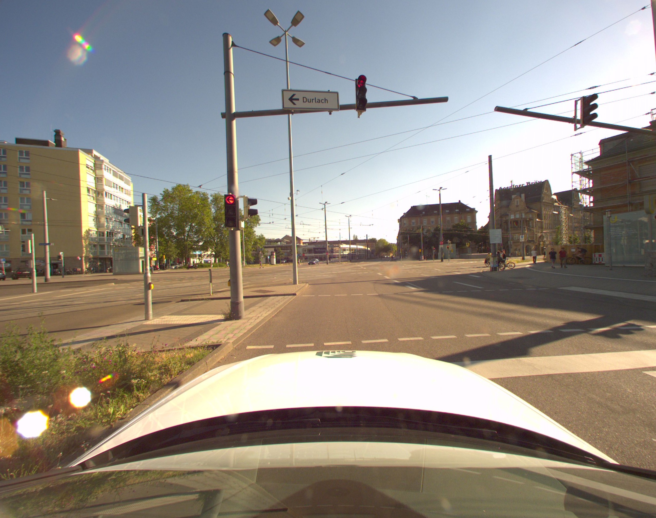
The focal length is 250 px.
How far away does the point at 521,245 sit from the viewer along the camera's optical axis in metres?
79.0

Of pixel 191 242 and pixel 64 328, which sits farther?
pixel 191 242

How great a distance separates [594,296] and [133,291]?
2194 centimetres

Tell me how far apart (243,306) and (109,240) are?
209ft

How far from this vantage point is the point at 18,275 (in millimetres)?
34608

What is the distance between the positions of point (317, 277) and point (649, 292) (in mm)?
16619

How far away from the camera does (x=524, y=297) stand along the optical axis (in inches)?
359

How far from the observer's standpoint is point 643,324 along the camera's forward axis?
540 centimetres

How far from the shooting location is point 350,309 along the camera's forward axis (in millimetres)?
7338

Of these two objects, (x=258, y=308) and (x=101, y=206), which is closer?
(x=258, y=308)

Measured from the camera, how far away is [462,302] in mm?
8346

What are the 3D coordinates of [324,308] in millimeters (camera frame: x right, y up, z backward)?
(-269, -1588, -7774)

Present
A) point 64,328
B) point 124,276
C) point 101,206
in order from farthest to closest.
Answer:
point 101,206, point 124,276, point 64,328

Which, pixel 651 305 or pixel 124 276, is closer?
pixel 651 305

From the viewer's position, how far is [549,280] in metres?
14.2

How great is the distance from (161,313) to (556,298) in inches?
527

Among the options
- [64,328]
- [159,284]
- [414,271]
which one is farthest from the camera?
[414,271]

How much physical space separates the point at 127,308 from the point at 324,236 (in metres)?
43.5

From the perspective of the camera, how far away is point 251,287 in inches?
556

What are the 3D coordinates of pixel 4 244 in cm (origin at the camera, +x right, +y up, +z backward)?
(-5618, 215, -4207)

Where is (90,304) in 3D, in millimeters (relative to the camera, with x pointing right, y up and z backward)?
(-9749, -1869, -9899)

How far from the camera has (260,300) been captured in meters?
9.21

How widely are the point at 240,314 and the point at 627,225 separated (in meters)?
28.3
